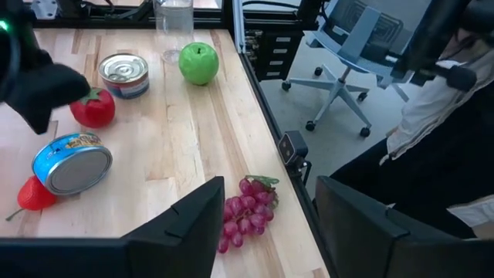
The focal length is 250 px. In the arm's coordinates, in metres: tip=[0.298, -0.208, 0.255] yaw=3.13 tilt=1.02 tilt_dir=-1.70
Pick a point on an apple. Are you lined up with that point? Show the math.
Apple: pixel (198, 62)
Where the gripper would land if lowered straight down: below the picture
Gap right in the picture ≈ -0.072 m
Gap up in the picture ≈ 0.360 m
Picture right, in the arm's axes = (cos(yaw), sin(yaw)) = (cos(3.13), sin(3.13)) = (-1.000, 0.012)
Picture up, in the arm's axes = (-sin(yaw), cos(yaw)) = (-0.012, -1.000)
Move = gap right × picture right + gap up × picture up = -0.072 × (-1.000, 0.012) + 0.360 × (-0.012, -1.000) = (0.068, -0.361) m
Target = tip + move = (0.298, -0.208) + (0.068, -0.361) = (0.366, -0.569) m
Length of the move = √(0.068² + (-0.361)²) = 0.367 m
Lined up (within 0.02 m)? 0.367 ≥ 0.02, so no
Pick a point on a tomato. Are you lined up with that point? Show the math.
Tomato: pixel (94, 108)
Where the gripper would land if lowered straight down: below the picture
Gap right in the picture ≈ -0.215 m
Gap up in the picture ≈ 0.223 m
Picture right, in the arm's axes = (cos(yaw), sin(yaw)) = (cos(3.13), sin(3.13)) = (-1.000, 0.012)
Picture up, in the arm's axes = (-sin(yaw), cos(yaw)) = (-0.012, -1.000)
Move = gap right × picture right + gap up × picture up = -0.215 × (-1.000, 0.012) + 0.223 × (-0.012, -1.000) = (0.212, -0.226) m
Target = tip + move = (0.298, -0.208) + (0.212, -0.226) = (0.510, -0.434) m
Length of the move = √(0.212² + (-0.226)²) = 0.310 m
Lined up (within 0.02 m)? 0.310 ≥ 0.02, so no
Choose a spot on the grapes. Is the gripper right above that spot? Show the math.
Grapes: pixel (245, 213)
Where the gripper would land if lowered straight down: below the picture
Gap right in the picture ≈ 0.028 m
Gap up in the picture ≈ 0.078 m
Picture right, in the arm's axes = (cos(yaw), sin(yaw)) = (cos(3.13), sin(3.13)) = (-1.000, 0.012)
Picture up, in the arm's axes = (-sin(yaw), cos(yaw)) = (-0.012, -1.000)
Move = gap right × picture right + gap up × picture up = 0.028 × (-1.000, 0.012) + 0.078 × (-0.012, -1.000) = (-0.029, -0.078) m
Target = tip + move = (0.298, -0.208) + (-0.029, -0.078) = (0.269, -0.286) m
Length of the move = √((-0.029)² + (-0.078)²) = 0.083 m
Lined up (within 0.02 m)? 0.083 ≥ 0.02, so no
